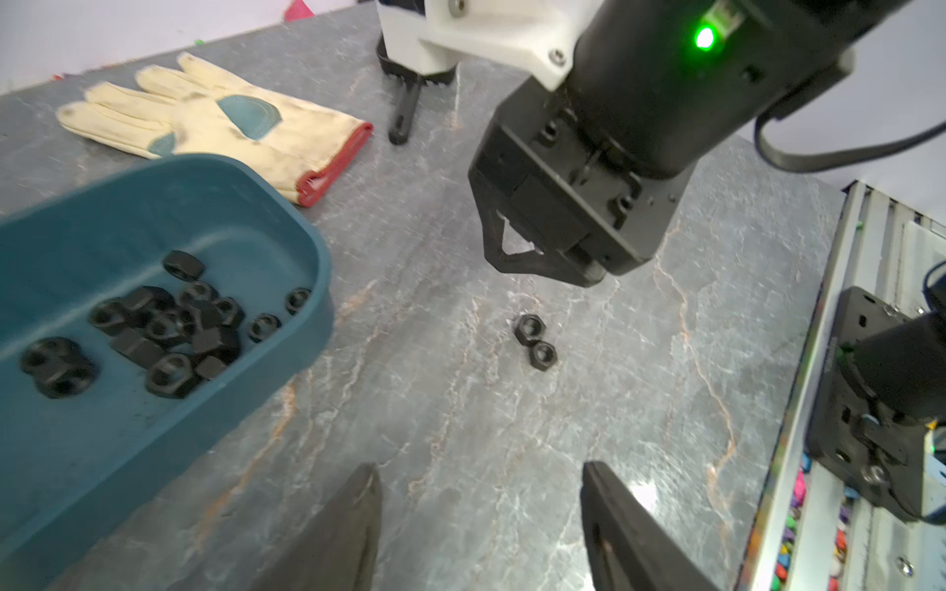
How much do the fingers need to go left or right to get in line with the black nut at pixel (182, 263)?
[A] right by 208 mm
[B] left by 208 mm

[B]

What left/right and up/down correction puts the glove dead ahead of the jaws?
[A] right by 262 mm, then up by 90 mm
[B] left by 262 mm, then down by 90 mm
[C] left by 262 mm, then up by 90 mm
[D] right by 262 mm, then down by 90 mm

[C]

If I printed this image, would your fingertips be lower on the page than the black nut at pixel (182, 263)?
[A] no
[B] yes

[B]

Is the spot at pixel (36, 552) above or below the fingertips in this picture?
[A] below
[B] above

[A]

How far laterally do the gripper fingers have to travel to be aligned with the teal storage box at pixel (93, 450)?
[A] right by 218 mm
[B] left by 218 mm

[B]

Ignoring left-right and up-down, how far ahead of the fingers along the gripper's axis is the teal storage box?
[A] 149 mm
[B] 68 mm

[B]

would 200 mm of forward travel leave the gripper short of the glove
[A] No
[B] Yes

[B]

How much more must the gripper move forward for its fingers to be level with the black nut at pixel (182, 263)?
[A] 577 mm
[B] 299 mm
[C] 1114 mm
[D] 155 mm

[D]

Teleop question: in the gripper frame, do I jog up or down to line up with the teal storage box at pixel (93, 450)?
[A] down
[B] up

[A]

